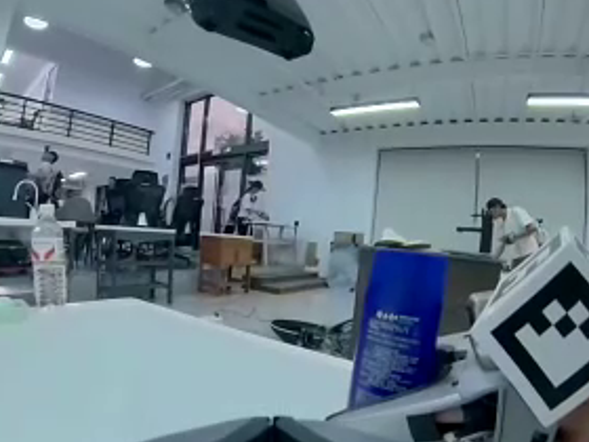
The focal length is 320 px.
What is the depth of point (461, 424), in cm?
15.7
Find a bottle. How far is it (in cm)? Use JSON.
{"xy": [400, 327], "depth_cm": 20.8}
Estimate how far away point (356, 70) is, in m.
3.43
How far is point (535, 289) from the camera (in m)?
0.13
